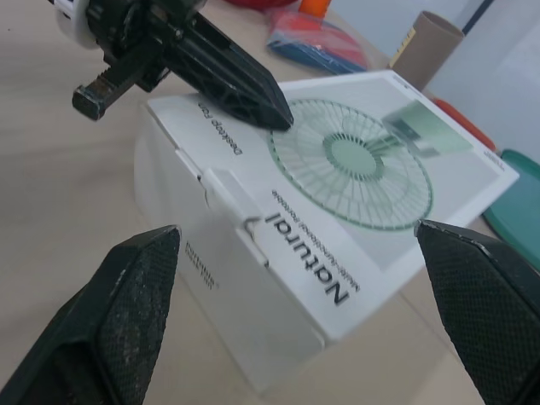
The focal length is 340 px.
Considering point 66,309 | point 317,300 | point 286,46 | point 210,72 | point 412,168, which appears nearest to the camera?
point 66,309

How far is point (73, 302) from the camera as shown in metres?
0.06

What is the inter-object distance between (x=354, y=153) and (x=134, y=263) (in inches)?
6.35

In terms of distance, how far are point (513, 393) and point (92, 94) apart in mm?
171

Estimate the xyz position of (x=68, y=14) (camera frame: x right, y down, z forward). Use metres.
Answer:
(-0.097, -0.091, 0.160)

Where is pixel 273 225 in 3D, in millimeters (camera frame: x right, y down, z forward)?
(2, 10, 146)

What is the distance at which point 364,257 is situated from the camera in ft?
0.50

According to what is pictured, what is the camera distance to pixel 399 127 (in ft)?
0.81

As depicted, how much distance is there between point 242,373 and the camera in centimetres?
19.1

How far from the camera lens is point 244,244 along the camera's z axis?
142 mm

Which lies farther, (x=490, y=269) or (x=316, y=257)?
(x=316, y=257)

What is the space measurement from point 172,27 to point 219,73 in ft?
0.10

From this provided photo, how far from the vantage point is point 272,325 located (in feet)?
0.49

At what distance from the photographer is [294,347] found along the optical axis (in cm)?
14.1

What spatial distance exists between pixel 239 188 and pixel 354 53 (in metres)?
0.44

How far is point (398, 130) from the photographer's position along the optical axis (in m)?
0.24

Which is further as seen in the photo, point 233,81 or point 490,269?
point 233,81

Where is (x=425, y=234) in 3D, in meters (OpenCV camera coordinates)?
(0.046, 0.009, 0.098)

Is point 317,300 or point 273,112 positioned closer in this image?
point 317,300

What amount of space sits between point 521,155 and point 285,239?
1.864ft

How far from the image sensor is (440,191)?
0.693ft

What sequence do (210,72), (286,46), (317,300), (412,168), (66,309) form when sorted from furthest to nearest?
(286,46) → (412,168) → (210,72) → (317,300) → (66,309)
